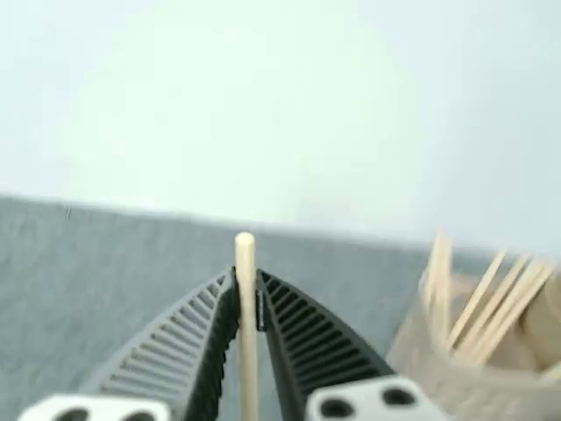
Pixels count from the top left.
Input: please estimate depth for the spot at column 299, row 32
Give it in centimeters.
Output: About 39.2 centimeters
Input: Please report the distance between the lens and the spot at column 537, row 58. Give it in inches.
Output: About 15.5 inches
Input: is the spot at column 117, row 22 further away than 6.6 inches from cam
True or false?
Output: True
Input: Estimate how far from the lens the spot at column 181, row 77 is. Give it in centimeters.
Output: About 42.4 centimeters
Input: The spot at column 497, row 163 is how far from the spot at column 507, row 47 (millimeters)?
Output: About 145 millimeters
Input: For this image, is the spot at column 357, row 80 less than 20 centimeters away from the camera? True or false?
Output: False
